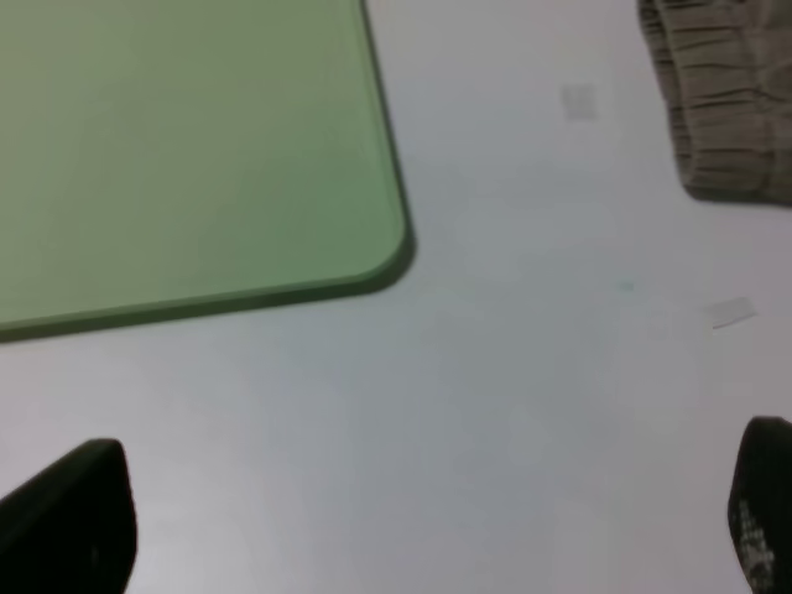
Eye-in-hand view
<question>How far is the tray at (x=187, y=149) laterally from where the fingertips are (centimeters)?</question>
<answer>Left by 12.7 cm</answer>
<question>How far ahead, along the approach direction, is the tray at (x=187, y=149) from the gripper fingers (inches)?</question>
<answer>About 13.4 in</answer>
